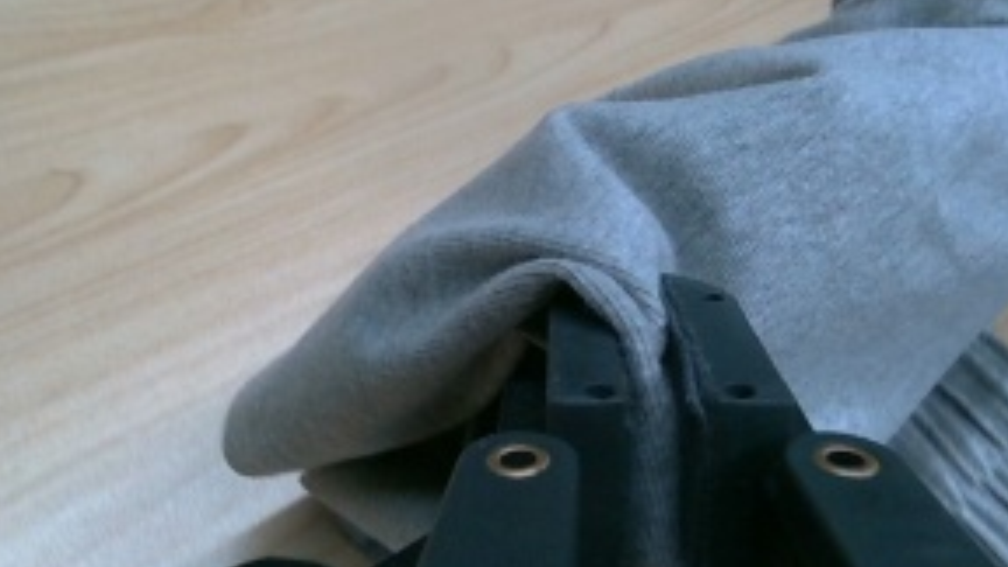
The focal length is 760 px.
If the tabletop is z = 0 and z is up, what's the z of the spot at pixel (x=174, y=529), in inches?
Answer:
0.0
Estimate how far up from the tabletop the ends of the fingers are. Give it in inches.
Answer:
3.7
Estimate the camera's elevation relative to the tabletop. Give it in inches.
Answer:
7.1
